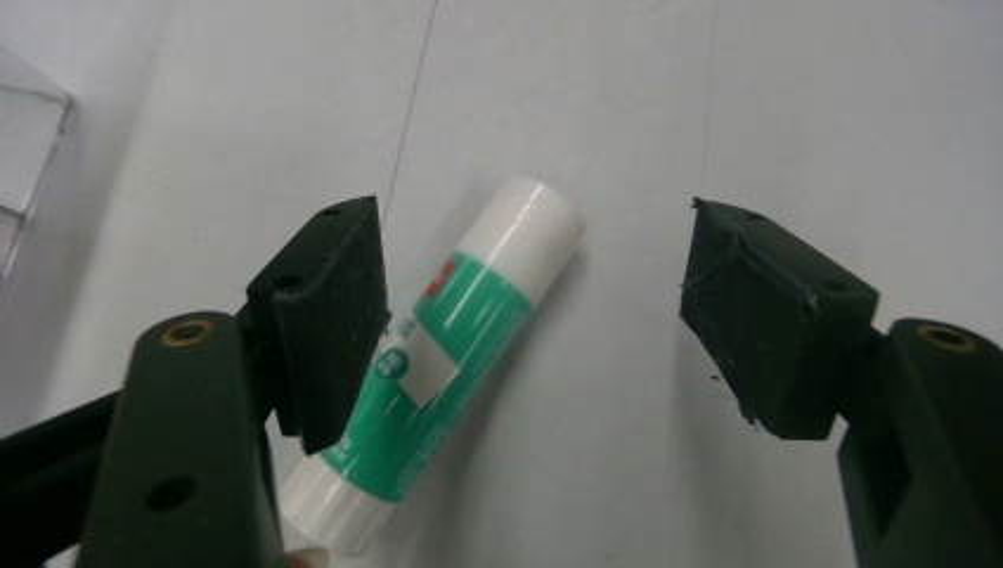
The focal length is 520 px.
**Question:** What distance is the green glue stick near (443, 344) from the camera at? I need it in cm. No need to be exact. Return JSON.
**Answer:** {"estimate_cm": 12}

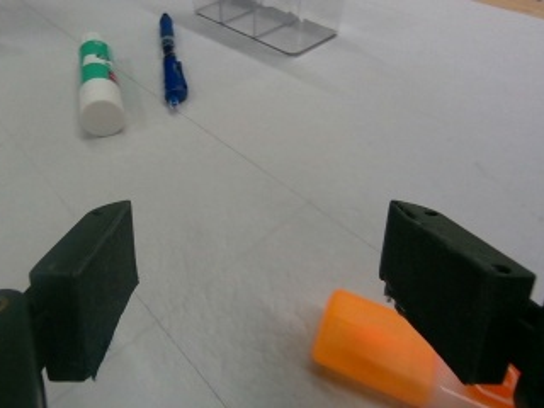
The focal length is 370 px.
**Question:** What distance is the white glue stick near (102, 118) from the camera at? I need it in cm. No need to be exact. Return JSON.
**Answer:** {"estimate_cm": 22}

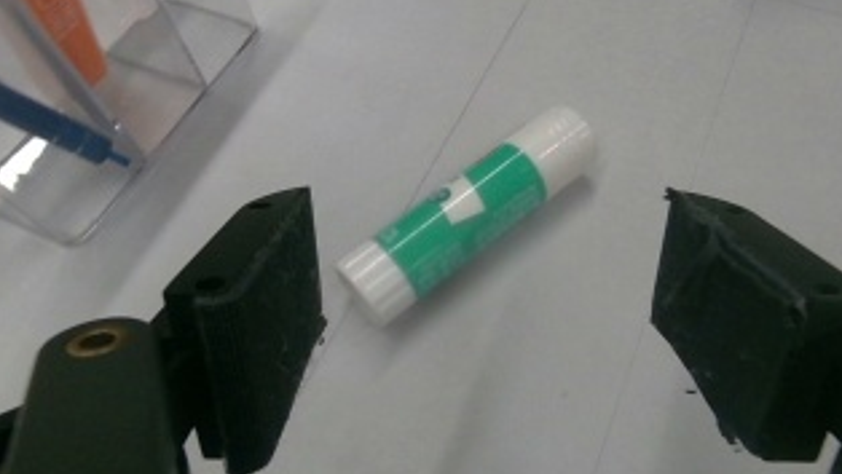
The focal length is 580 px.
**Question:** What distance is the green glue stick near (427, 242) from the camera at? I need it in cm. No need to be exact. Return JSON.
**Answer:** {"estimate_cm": 18}

